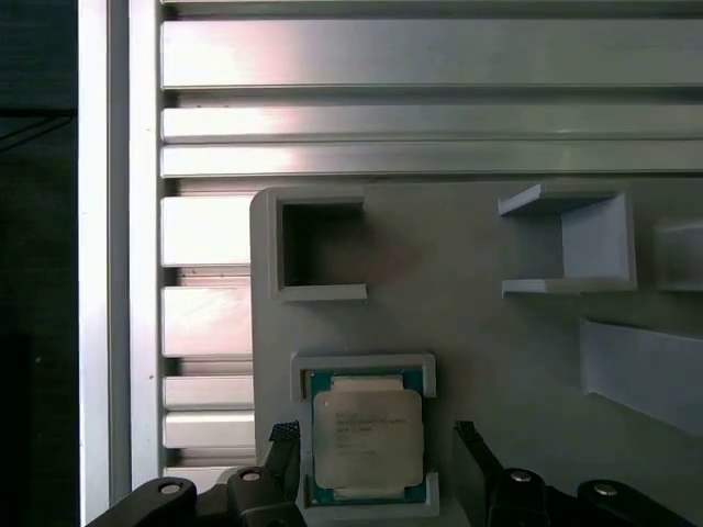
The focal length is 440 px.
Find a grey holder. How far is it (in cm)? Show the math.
Location: (591, 211)
Endpoints: (565, 183), (569, 292)
Size in the image = √((569 - 565)² + (292 - 183)²) = 109 px
Real size ≈ 3.8 cm
Depth = focal length × real size / size in the image = 440 × 3.8 / 109 = 15.3 cm
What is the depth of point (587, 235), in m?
0.170
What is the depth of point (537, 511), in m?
0.092
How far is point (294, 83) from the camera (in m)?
0.195
